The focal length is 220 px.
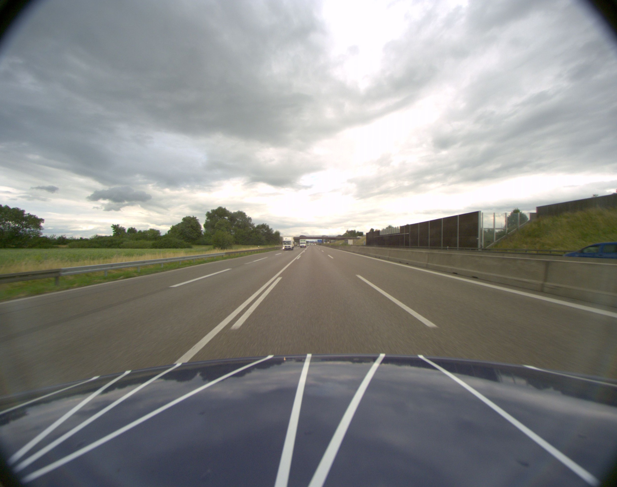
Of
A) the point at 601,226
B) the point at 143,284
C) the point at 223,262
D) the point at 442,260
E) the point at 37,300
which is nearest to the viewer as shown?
the point at 37,300

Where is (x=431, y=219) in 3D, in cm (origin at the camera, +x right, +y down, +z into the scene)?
(2793, -597, 4950)

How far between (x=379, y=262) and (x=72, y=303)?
16257 millimetres

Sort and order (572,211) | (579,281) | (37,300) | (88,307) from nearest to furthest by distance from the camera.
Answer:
(579,281), (88,307), (37,300), (572,211)

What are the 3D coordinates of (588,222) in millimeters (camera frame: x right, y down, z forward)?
(35520, -2956, 27649)

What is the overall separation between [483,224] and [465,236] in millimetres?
3234

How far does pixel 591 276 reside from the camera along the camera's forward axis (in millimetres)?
5024

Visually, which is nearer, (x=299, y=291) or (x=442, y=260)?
(x=299, y=291)

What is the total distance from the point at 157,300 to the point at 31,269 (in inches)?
419

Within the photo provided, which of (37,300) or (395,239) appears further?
(395,239)

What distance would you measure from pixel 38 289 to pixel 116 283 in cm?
277

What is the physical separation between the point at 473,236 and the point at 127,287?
1771 inches

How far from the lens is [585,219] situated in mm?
28808

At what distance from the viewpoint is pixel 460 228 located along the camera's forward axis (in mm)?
40071

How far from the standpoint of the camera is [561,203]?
33440 millimetres

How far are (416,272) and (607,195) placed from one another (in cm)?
3830

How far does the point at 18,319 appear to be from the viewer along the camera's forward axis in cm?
523

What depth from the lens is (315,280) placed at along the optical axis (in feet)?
31.8

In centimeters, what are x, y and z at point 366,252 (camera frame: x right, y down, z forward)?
(673, 84, 2578)

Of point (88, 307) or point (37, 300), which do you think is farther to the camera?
point (37, 300)

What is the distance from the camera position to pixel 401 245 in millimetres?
66416

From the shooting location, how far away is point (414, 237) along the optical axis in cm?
5799

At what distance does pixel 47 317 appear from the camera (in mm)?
5400
